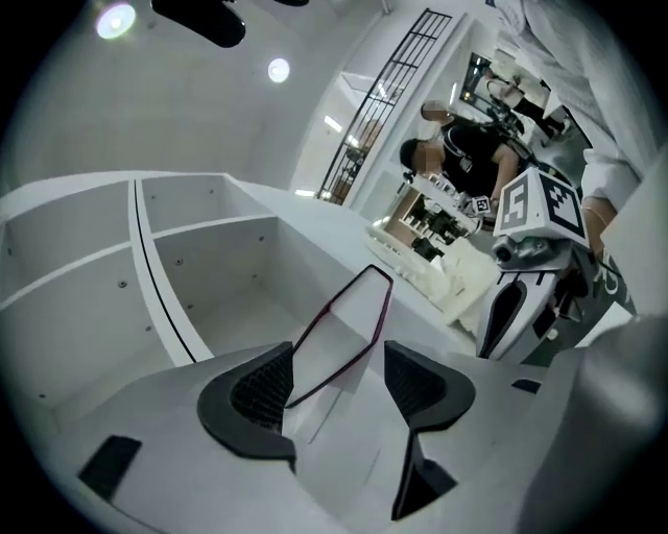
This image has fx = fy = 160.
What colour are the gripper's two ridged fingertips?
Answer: Black
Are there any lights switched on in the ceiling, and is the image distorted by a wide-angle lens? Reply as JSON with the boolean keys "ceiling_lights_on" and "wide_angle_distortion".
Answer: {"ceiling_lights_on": true, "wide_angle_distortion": true}
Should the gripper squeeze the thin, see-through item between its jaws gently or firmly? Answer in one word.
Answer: Gently
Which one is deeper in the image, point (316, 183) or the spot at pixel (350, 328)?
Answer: point (316, 183)
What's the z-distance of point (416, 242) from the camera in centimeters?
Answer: 379
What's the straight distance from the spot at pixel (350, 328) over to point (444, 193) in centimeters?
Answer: 382
